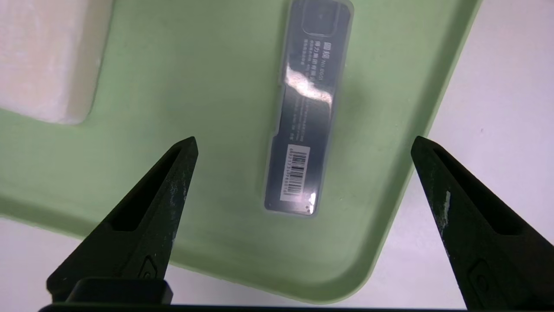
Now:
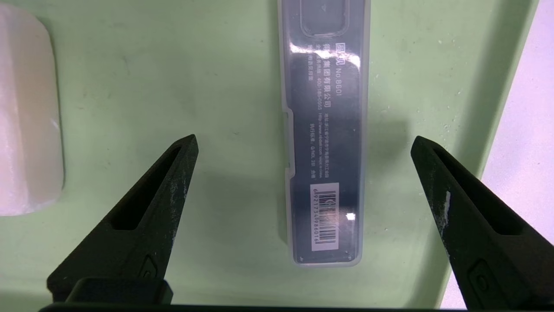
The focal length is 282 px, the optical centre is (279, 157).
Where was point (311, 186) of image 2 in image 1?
[289, 146]
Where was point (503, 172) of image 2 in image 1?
hidden
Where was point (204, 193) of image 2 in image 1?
[202, 142]
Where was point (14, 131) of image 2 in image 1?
[73, 55]
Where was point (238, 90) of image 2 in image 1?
[246, 65]
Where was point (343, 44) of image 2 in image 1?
[329, 44]
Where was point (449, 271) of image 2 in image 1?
[385, 241]
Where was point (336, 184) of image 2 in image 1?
[308, 148]
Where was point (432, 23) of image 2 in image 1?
[395, 45]
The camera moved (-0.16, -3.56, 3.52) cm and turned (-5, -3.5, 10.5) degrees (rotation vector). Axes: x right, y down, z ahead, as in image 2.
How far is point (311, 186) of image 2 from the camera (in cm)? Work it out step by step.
Match in image 1: (289, 146)
Lens distortion: small
Without the rotation = (289, 146) rotated by (5, 3.5, -10.5) degrees = (302, 118)
Parallax in y = 118 - 186 = -68 px
Pixels from centre = 118 - 157 = -39 px
Depth = (focal length * move down - pixels from centre * move ahead) / parallax = (282 * (-3.56) - (-39) * 3.52) / (-68) = (-1003.92 - (-137.28)) / (-68) = -866.64 / (-68) = 12.7 cm
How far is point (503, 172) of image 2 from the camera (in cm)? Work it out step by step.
Match in image 1: hidden, so can't triangulate
Depth by eye ~ 14.0 cm
